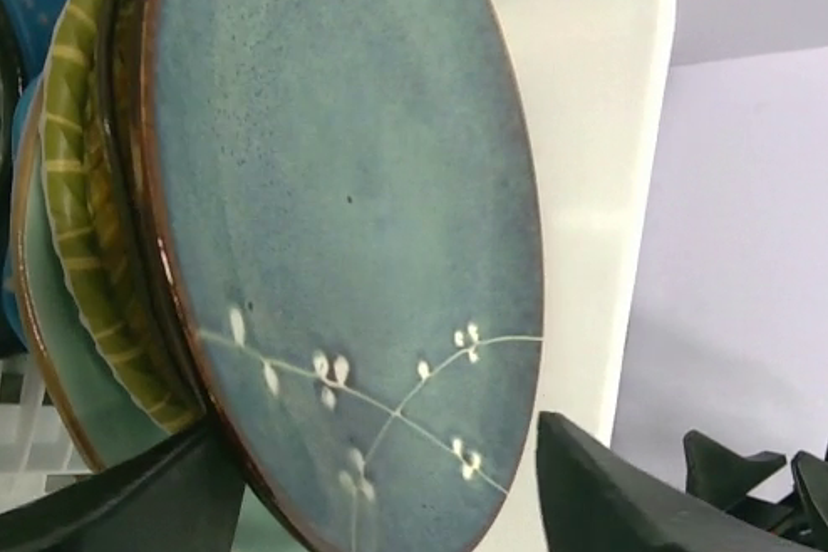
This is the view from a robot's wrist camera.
Is the yellow woven-look plate at [66, 79] located at a straight-line distance greater than 9 inches from the gripper's fingertips?
Answer: no
is the claw on the right of the teal plate at [118, 432]?
Answer: yes
To drag the yellow woven-look plate at [66, 79] across to the teal plate at [118, 432], does it go up or down in the image?
Answer: down
